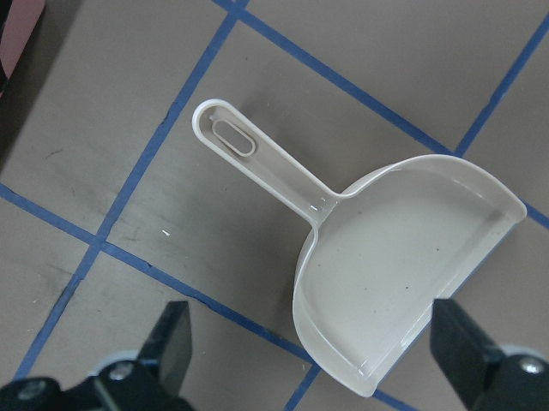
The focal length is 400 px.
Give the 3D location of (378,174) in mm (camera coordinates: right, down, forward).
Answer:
(96, -30, 398)

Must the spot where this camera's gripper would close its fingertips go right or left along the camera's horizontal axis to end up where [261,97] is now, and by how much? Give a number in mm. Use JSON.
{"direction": "left", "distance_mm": 32}

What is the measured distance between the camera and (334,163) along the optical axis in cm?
42.8

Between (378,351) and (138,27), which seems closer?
(138,27)

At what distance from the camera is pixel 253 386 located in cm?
46.9

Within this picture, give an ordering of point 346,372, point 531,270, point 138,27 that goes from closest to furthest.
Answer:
point 138,27, point 346,372, point 531,270

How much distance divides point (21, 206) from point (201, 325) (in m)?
0.226

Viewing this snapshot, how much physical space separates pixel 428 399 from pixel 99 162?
1.547 ft

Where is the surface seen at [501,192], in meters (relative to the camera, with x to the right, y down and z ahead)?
(0.221, -0.012, 0.403)

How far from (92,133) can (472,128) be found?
39.6 centimetres

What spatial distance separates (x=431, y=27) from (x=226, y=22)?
205 millimetres

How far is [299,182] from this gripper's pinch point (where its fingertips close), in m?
0.230

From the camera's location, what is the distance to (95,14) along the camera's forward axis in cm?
38.9

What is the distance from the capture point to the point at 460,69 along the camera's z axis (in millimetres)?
413

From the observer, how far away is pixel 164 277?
440mm

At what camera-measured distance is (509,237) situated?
44.8 centimetres

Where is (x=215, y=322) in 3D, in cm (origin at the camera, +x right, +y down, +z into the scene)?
(-7.5, 13.4, 45.5)

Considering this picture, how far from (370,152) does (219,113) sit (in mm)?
164

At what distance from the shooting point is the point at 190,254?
440mm

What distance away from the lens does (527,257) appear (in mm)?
461

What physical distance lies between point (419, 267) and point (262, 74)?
26.4cm

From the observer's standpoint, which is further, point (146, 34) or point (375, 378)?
point (375, 378)

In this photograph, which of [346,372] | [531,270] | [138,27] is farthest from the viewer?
[531,270]

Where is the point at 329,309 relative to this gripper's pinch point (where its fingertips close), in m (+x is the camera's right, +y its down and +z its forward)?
(0.041, 0.076, 0.276)

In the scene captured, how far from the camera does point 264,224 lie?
1.436ft

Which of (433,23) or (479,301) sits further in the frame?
(479,301)

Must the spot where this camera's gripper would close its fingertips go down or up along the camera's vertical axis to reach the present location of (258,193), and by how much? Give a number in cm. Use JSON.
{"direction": "up", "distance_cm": 5.0}
